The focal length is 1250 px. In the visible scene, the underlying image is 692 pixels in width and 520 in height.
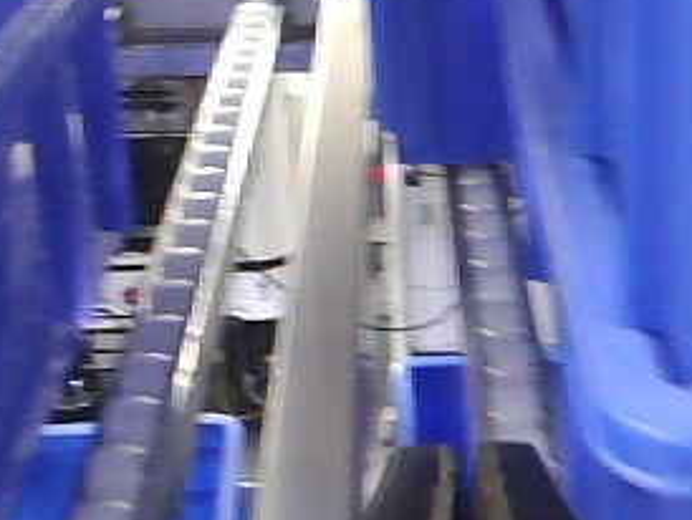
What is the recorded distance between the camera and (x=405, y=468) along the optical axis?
0.361 ft

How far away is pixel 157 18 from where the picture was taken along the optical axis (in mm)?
1254

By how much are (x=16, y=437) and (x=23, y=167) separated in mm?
108

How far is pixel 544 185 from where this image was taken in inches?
14.36

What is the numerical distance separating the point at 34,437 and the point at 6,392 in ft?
0.135

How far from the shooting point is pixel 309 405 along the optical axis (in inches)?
21.52

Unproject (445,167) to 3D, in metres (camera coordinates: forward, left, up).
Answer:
(0.799, -0.064, 0.059)

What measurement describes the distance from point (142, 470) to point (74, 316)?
98 mm

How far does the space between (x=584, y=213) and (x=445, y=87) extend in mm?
413

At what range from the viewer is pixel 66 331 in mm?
570

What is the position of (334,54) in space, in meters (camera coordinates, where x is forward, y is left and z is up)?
(0.992, 0.009, 0.164)

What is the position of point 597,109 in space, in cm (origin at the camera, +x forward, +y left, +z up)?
(35.7, -7.3, 4.4)

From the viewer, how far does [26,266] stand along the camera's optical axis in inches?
20.57

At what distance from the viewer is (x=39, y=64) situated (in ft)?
1.701

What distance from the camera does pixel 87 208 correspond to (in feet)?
1.968

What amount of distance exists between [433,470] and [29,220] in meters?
0.442

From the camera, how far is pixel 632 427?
0.885 ft
